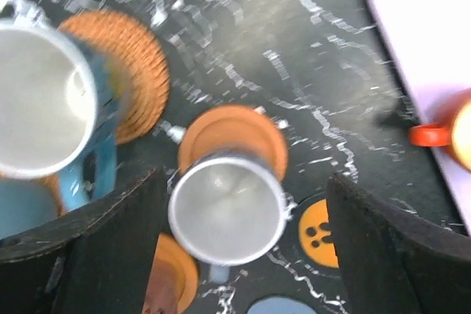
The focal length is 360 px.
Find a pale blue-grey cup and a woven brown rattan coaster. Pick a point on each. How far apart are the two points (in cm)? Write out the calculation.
Pale blue-grey cup: at (1, 208), depth ≈ 23.9 cm
Woven brown rattan coaster: at (109, 30), depth ≈ 28.2 cm
Difference in the image plane ≈ 14.3 cm
Depth difference = 28.2 − 23.9 = 4.3 cm
Total distance = √(difference in the image plane² + depth difference²) = √(14.3² + 4.3²) = 14.9 cm
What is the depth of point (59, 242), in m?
0.074
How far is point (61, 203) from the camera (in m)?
0.309
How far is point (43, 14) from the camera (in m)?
0.287
